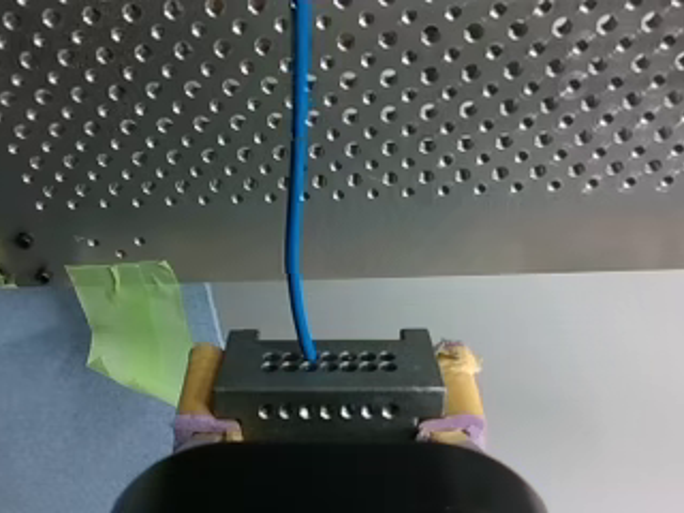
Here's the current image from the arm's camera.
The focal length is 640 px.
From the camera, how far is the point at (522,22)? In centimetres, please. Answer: Approximately 30.4 cm
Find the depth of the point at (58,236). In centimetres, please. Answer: Approximately 39.9 cm
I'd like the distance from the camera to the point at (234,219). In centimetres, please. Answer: Approximately 38.6 cm
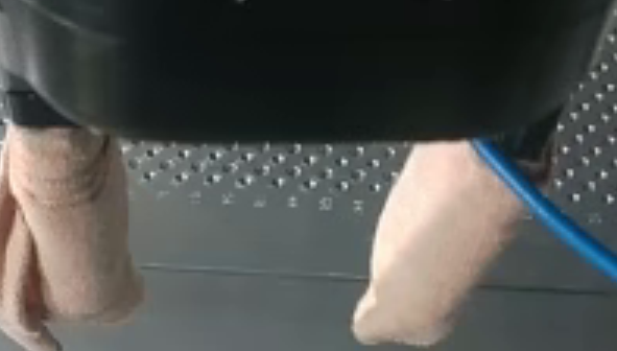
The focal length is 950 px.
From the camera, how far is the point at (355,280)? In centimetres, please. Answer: Approximately 55.2 cm
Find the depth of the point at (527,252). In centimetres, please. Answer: Approximately 57.8 cm
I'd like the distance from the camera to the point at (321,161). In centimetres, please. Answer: Approximately 61.4 cm
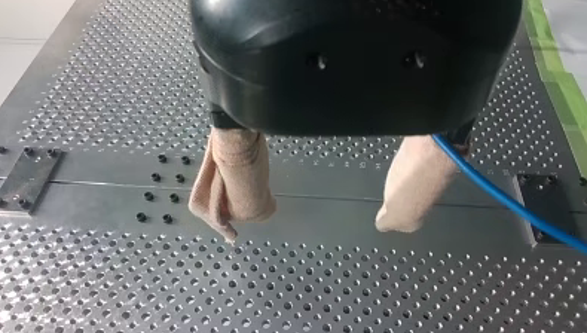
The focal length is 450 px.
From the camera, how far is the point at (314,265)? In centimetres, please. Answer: Approximately 49.0 cm
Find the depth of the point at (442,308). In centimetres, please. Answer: Approximately 45.6 cm
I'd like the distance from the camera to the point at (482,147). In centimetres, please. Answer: Approximately 59.9 cm
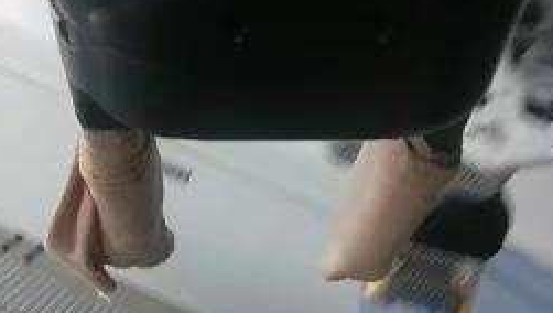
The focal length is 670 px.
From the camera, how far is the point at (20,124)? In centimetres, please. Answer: Approximately 119.2 cm
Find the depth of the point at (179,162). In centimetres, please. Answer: Approximately 117.3 cm
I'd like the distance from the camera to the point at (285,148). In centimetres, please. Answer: Approximately 119.1 cm
